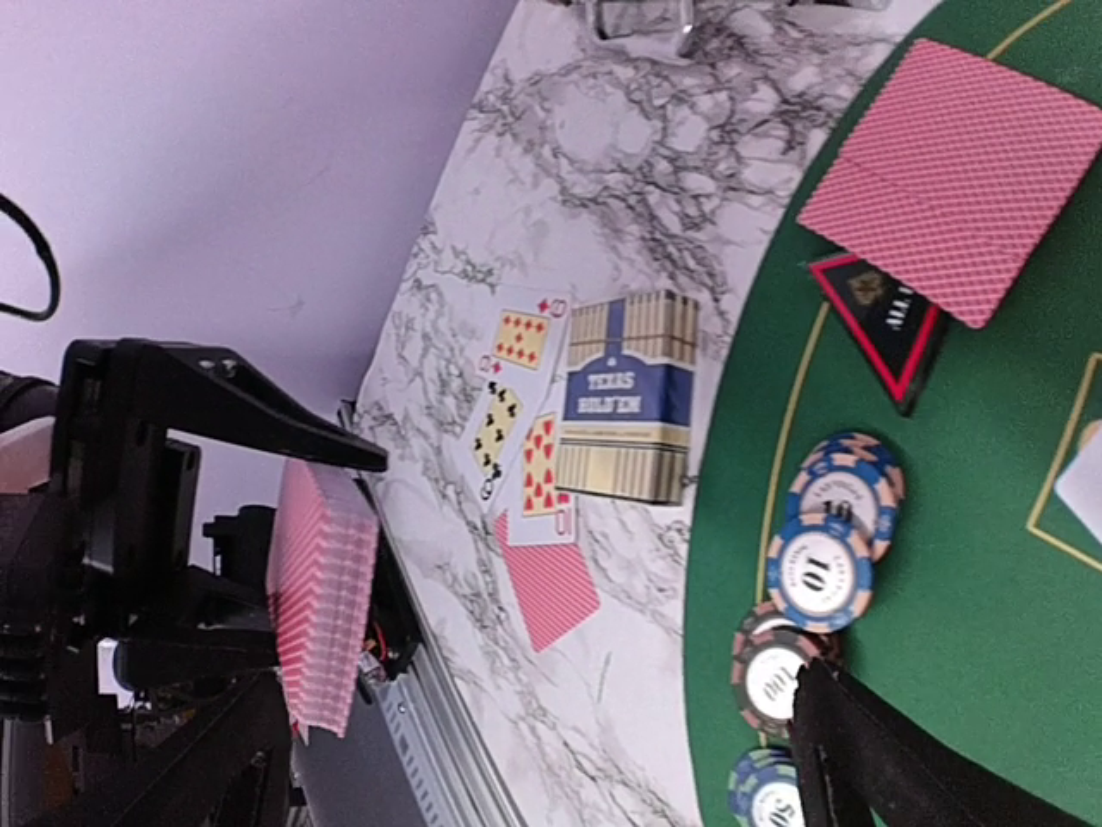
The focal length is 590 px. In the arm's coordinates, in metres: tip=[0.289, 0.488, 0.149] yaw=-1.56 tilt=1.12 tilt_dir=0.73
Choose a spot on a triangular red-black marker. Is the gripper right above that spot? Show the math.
Triangular red-black marker: at (897, 328)
Where the gripper would land: (859, 628)
Offset right in the image ≈ 0.031 m
Offset up in the image ≈ 0.094 m
Image right, in the arm's axes = (cos(yaw), sin(yaw)) = (cos(-1.56), sin(-1.56)) = (0.011, -1.000)
Image up, in the arm's axes = (-sin(yaw), cos(yaw)) = (1.000, 0.011)
Move = offset right * image right + offset up * image up = 0.031 * (0.011, -1.000) + 0.094 * (1.000, 0.011) = (0.094, -0.030) m
Goal = tip + move = (0.289, 0.488) + (0.094, -0.030) = (0.383, 0.458) m
Length of the move = sqrt(0.094^2 + (-0.030)^2) = 0.099 m
Lined up (within 0.02 m)? 0.099 >= 0.02, so no
